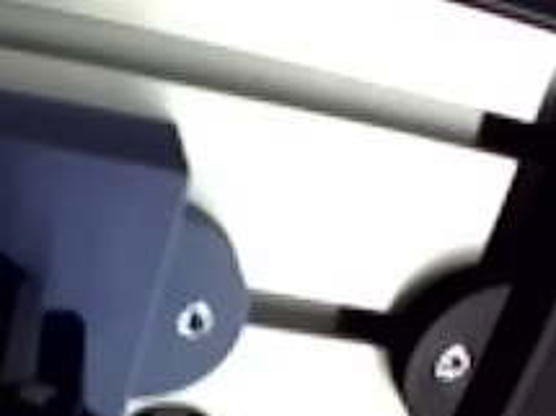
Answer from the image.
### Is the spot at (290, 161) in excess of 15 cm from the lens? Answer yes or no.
yes

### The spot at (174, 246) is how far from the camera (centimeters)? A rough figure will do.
19 cm

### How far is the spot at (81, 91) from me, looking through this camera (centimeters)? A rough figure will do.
19 cm

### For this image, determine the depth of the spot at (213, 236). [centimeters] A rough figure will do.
20 cm

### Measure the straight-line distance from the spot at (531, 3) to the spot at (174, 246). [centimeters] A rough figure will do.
9 cm

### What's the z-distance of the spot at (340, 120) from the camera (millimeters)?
200 mm

